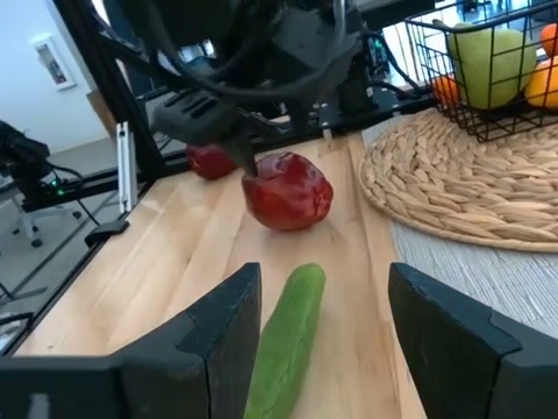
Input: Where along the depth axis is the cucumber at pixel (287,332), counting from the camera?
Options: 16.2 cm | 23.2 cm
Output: 23.2 cm
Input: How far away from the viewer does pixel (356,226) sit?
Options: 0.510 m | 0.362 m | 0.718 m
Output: 0.362 m
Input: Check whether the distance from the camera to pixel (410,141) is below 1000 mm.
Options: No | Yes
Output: Yes
